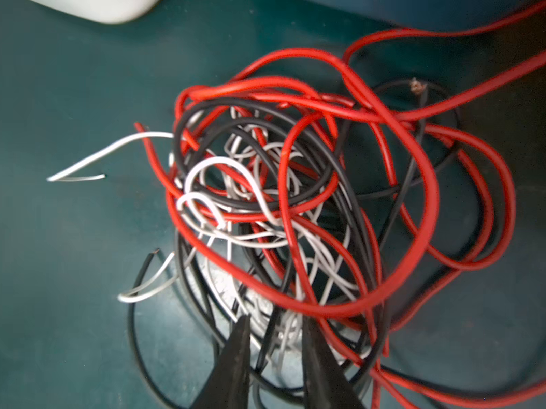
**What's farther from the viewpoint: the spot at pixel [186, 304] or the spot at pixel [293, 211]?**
The spot at pixel [186, 304].

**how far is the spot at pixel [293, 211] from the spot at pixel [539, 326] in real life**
12.0 cm.

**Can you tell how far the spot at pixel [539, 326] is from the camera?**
10.1 cm.

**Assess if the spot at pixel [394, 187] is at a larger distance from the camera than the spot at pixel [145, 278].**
No.

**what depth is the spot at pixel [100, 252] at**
14.8 cm.

